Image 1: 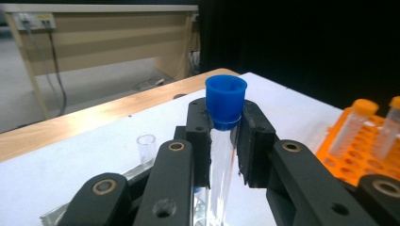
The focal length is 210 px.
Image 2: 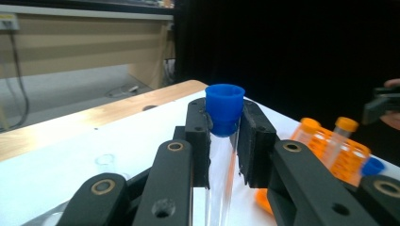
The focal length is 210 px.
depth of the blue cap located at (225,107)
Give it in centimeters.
8.7 centimeters

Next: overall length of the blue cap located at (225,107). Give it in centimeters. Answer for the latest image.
2.5 centimeters

